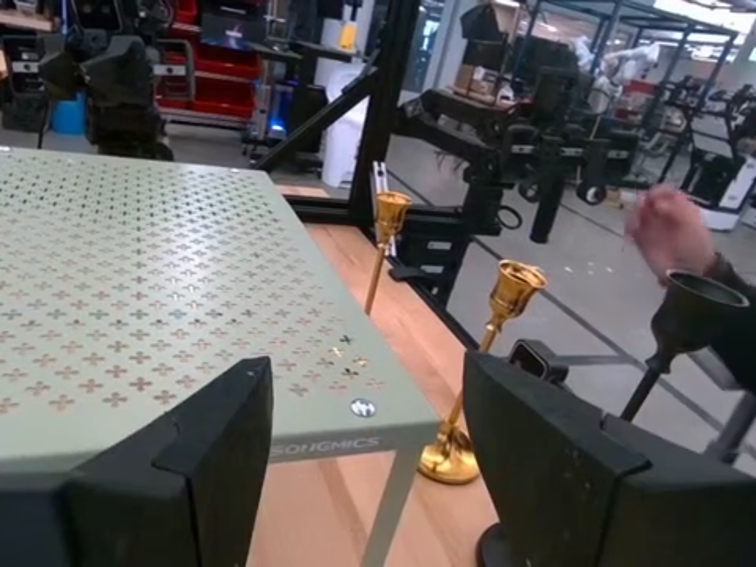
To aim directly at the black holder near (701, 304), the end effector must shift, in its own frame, down.
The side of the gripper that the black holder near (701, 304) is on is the right.
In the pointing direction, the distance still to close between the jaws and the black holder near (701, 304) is 10.5 cm.
